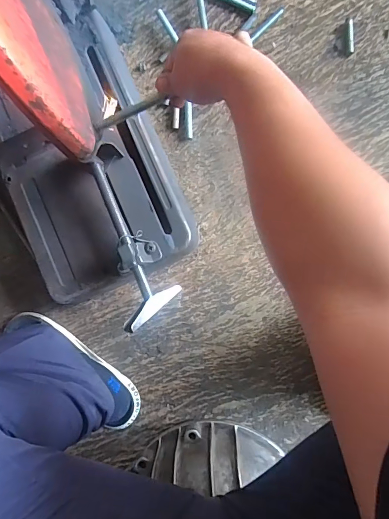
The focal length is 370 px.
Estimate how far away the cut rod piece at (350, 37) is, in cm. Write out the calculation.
Opposite edges: (351, 18), (350, 55)
Real size ≈ 6.1 cm
Size in pixels = sqrt((351 - 350)^2 + (55 - 18)^2) = 37 px
Distance = focal length * real size / size in pixels = 370 * 6.1 / 37 = 61.0 cm
